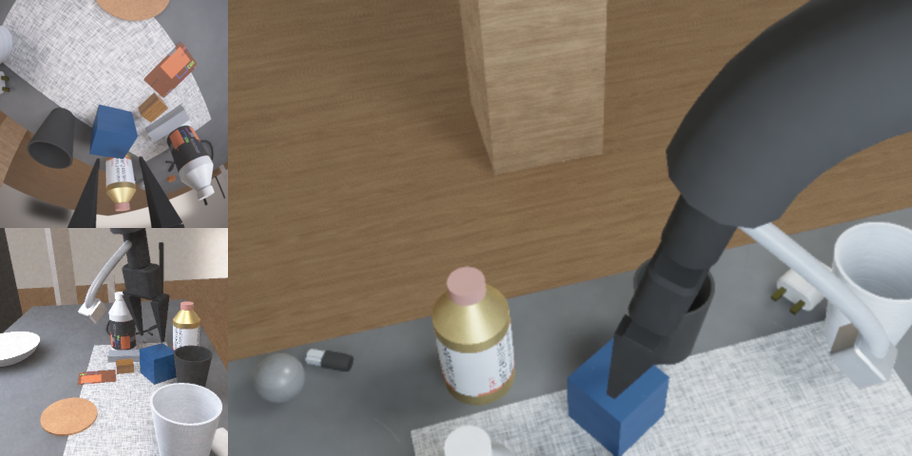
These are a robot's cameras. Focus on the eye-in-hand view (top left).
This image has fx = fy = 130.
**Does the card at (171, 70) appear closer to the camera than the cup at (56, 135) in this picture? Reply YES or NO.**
NO

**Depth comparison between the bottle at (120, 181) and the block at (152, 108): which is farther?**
Comparing the block at (152, 108) and the bottle at (120, 181), the more distant object is the bottle.

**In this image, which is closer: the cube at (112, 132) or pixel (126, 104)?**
Comparing the cube at (112, 132) and pixel (126, 104), the smaller distance from the camera belongs to the cube at (112, 132).

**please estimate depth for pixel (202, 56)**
Pixel (202, 56) has a depth from the camera of 17.3 cm.

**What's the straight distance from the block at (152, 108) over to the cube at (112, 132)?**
Going straight from the block at (152, 108) to the cube at (112, 132) covers 7.6 cm.

